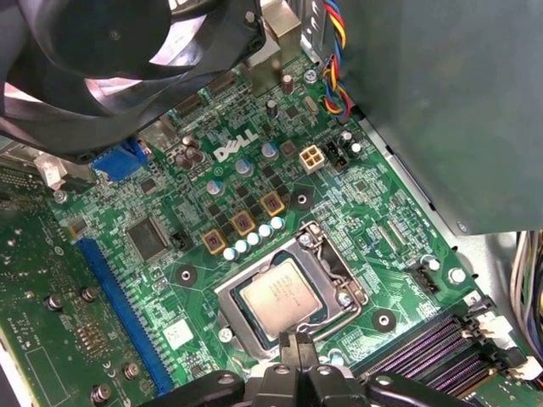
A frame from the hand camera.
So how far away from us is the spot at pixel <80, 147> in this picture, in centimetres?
12.9 cm.

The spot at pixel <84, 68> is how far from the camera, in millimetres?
The camera is 98 mm from the spot at pixel <84, 68>.

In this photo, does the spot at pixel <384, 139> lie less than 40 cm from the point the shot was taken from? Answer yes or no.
yes

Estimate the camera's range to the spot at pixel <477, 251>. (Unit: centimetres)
It's 18.2 cm away.

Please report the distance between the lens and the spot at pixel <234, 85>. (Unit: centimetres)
Estimated at 19.6 cm.

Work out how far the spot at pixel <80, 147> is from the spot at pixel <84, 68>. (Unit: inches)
1.6 in or so.

